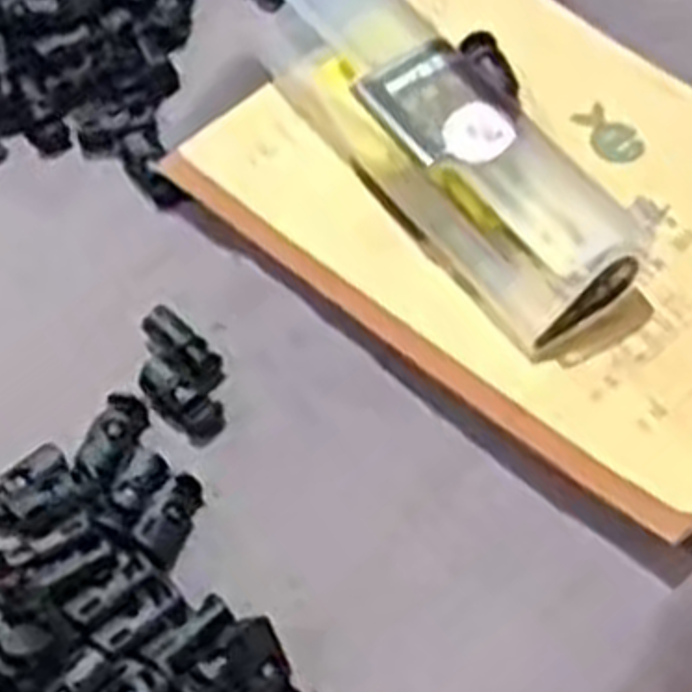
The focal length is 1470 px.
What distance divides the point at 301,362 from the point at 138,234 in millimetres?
74

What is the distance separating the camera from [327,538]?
0.419 meters

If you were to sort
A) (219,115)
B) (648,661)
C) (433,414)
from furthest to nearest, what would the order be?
(219,115) → (433,414) → (648,661)

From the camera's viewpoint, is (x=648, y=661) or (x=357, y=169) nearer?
(x=648, y=661)

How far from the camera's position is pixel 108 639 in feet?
1.281

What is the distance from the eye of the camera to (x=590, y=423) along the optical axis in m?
0.427

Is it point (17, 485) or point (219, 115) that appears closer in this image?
point (17, 485)

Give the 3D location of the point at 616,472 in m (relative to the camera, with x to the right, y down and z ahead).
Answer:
(0.076, 0.036, 0.413)

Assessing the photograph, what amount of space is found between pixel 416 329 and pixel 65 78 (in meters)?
0.161

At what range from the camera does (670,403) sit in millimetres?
429

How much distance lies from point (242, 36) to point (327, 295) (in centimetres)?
11.4

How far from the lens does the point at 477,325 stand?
44.6 cm

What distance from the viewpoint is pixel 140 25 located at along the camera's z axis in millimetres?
531

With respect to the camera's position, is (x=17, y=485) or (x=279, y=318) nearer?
(x=17, y=485)

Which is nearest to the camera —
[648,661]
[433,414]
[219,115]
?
[648,661]

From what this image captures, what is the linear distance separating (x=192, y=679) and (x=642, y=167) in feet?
0.731

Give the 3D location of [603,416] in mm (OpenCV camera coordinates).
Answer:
(75, 21, 428)

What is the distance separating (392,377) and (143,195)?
10.9 cm

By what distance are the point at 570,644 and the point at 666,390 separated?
0.082 m

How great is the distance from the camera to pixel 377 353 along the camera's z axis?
0.450 metres

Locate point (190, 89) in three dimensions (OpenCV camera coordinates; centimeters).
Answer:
(-5.3, -8.7, 51.1)

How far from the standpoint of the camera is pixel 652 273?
460mm

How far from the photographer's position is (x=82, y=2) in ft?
1.723
